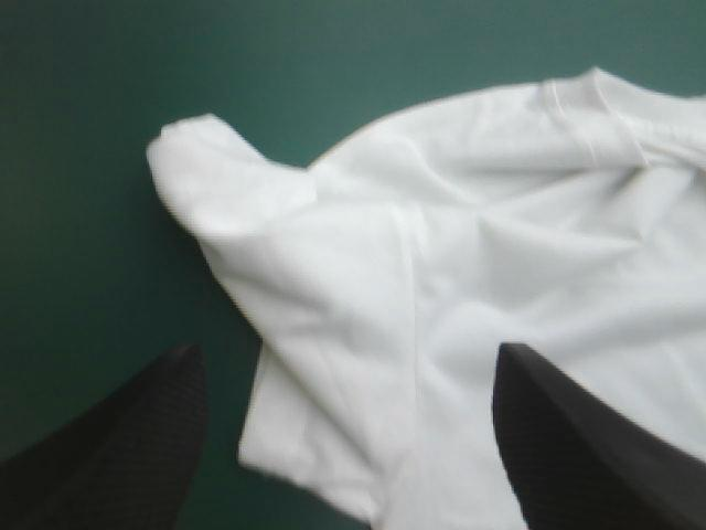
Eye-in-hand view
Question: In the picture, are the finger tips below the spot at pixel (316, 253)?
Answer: Yes.

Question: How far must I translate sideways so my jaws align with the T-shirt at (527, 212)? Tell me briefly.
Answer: 9 centimetres right.

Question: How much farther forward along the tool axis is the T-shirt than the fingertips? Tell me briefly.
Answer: The T-shirt: 15 centimetres.

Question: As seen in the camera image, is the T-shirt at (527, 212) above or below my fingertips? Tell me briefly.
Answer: In the camera image, the T-shirt at (527, 212) is above the fingertips.

